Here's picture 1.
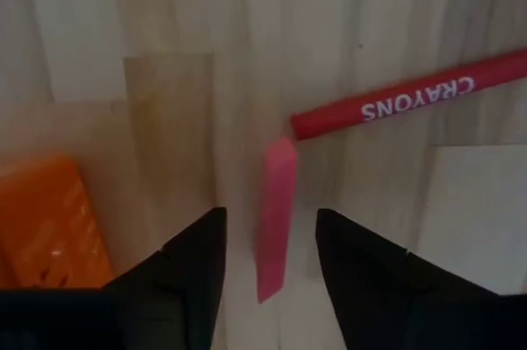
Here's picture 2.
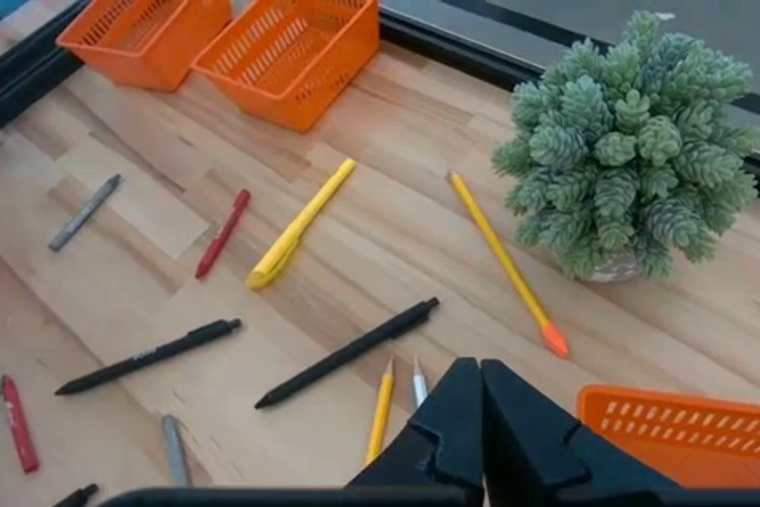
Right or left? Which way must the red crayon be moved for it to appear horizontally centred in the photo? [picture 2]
right

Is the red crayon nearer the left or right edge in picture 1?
right

